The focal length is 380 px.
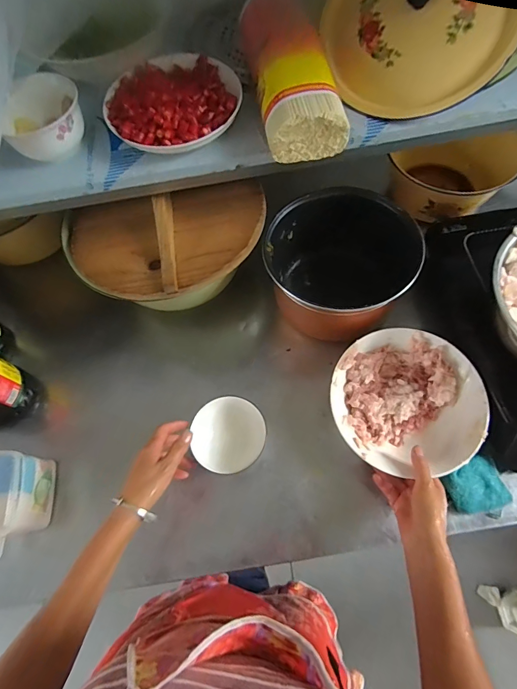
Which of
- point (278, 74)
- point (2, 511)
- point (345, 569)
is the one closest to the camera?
point (278, 74)

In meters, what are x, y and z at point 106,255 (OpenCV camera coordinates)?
(-0.221, -0.130, 0.562)

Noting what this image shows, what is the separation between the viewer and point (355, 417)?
55.6 centimetres

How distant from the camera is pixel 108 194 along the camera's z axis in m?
0.502

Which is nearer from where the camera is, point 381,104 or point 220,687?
point 220,687

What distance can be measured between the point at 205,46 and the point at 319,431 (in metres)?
0.604

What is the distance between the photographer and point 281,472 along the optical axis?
22.95 inches

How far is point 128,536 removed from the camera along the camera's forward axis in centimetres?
43.7

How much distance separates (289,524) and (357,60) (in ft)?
2.090

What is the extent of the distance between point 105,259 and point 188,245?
123 millimetres

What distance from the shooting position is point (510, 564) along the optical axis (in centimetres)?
110.8

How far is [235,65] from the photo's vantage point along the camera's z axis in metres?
0.558

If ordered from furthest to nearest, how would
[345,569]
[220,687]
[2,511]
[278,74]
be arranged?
1. [345,569]
2. [2,511]
3. [278,74]
4. [220,687]

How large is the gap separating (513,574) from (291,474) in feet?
3.276

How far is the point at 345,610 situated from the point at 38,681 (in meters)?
0.931

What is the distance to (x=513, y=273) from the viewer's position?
20.31 inches

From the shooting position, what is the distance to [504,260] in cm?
51.1

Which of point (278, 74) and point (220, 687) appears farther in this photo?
point (278, 74)

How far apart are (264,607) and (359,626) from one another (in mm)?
594

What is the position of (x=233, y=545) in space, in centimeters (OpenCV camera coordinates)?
(-3.6, 29.3, 55.6)

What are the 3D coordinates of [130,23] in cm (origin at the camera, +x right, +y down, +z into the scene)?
(-16.5, -41.5, 49.6)

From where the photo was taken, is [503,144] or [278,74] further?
[503,144]

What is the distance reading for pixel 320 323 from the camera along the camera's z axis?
0.631m
